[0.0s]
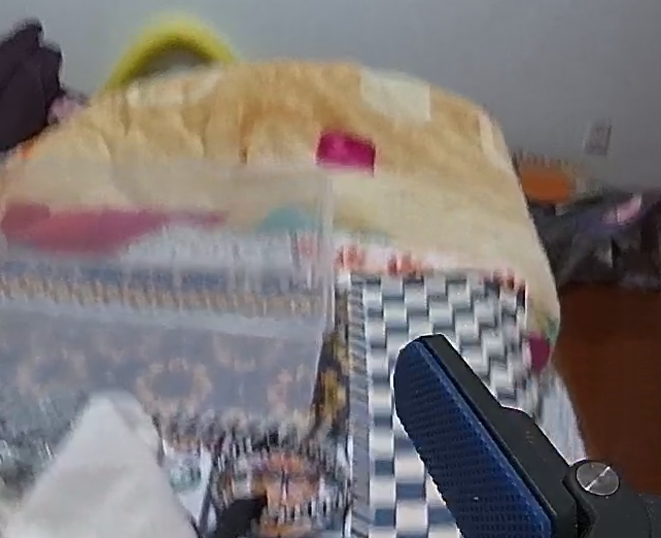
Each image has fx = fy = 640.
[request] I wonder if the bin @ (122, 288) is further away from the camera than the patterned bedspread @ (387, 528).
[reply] yep
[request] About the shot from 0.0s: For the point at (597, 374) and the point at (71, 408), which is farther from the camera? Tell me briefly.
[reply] The point at (597, 374) is further.
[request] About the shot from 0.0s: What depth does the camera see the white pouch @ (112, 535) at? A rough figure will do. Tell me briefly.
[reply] Roughly 209 mm.
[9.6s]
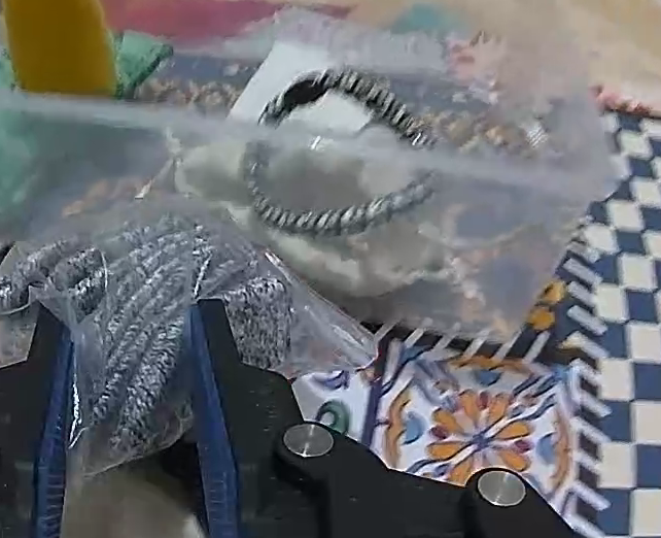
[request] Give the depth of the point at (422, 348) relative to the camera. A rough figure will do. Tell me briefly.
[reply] Roughly 201 mm from the viewpoint.
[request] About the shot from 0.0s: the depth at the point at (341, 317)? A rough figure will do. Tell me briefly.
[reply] The point at (341, 317) sits about 404 mm away.
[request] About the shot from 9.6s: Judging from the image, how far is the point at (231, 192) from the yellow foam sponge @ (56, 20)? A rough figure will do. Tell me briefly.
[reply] roughly 94 mm
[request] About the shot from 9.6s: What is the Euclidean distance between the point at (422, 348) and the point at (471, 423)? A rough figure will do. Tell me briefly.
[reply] I get 29 mm.
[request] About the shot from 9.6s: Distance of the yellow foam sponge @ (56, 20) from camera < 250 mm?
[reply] yep
